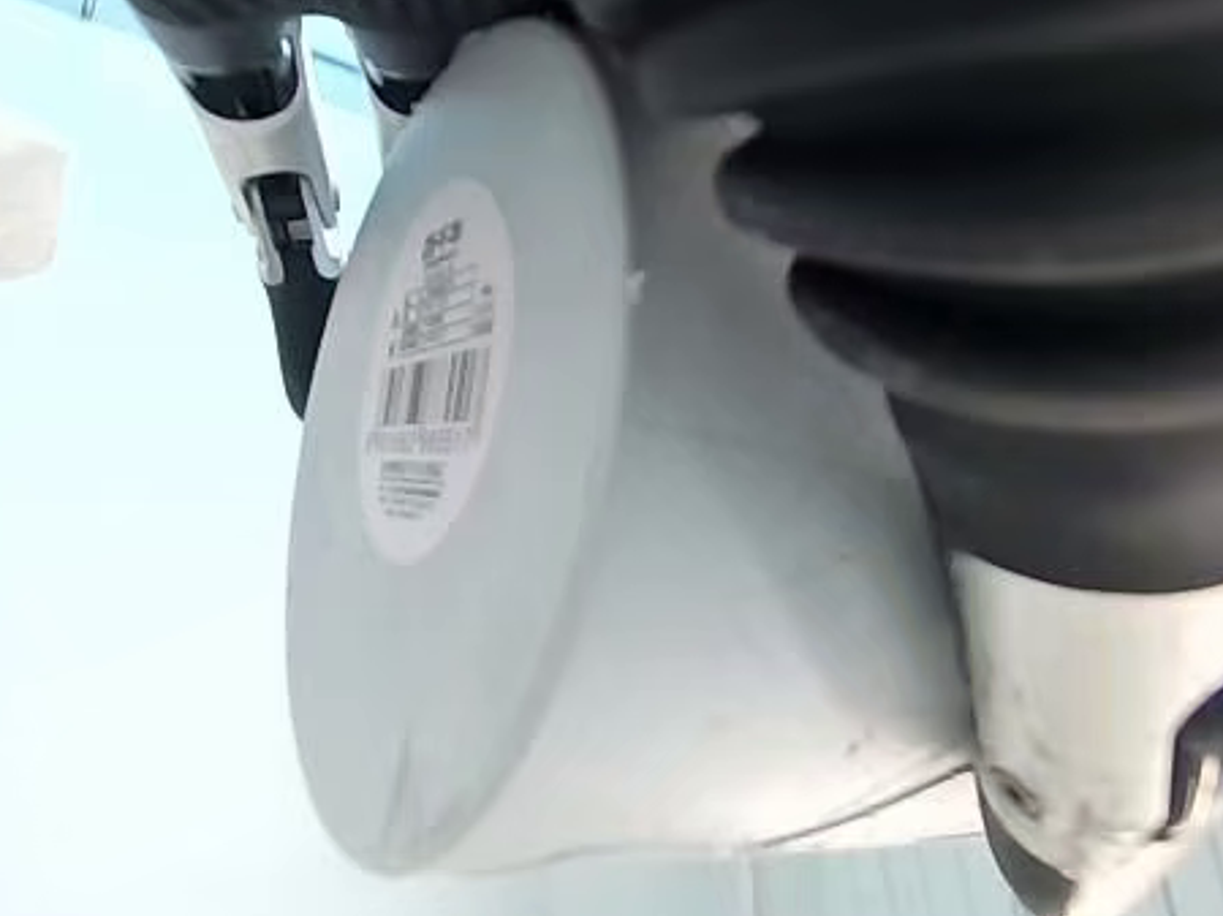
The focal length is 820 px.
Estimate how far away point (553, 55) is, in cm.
8.0
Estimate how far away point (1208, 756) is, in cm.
7.7
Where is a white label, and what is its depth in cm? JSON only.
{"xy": [438, 362], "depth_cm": 8.6}
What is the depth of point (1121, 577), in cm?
6.7
